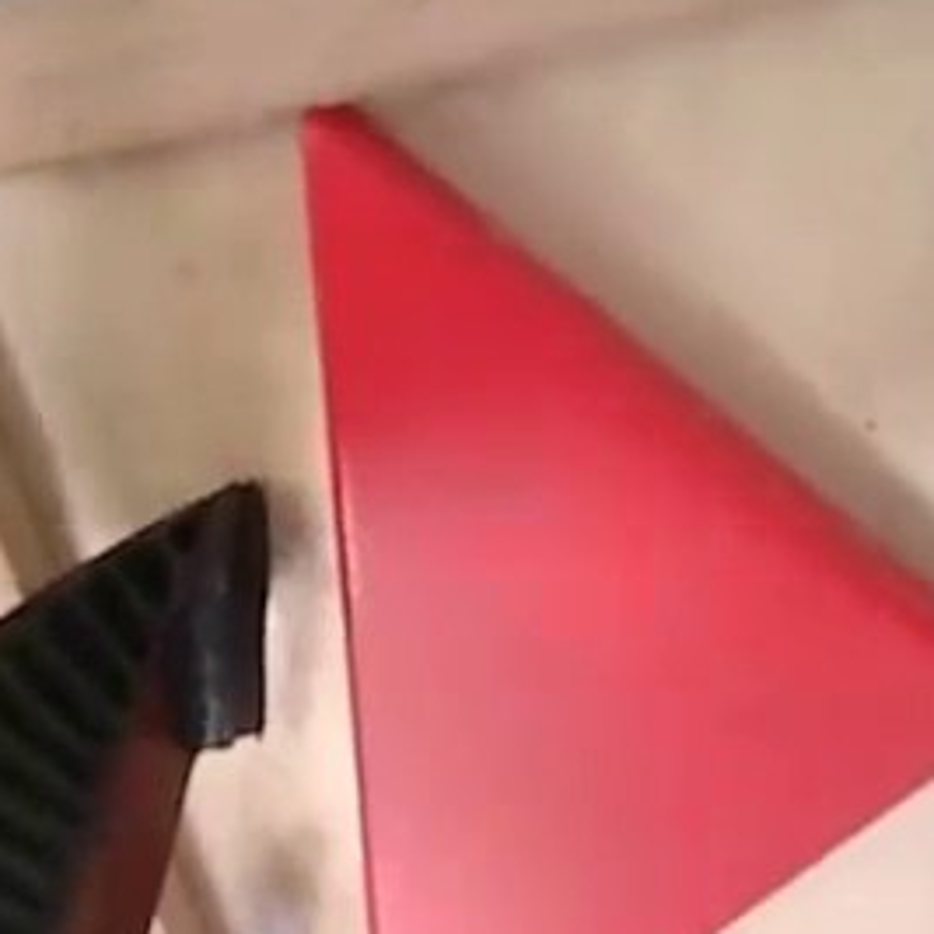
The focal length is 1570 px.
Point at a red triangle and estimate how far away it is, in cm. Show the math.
Pixel: (641, 669)
Edges: (347, 626), (915, 577)
Size in the image = √((915 - 347)² + (626 - 577)²) = 570 px
Actual size ≈ 4.2 cm
Depth = focal length · actual size / size in the image = 1570 · 4.2 / 570 = 11.6 cm
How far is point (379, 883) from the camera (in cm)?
12.8
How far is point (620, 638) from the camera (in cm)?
11.7
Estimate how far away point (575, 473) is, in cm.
11.1
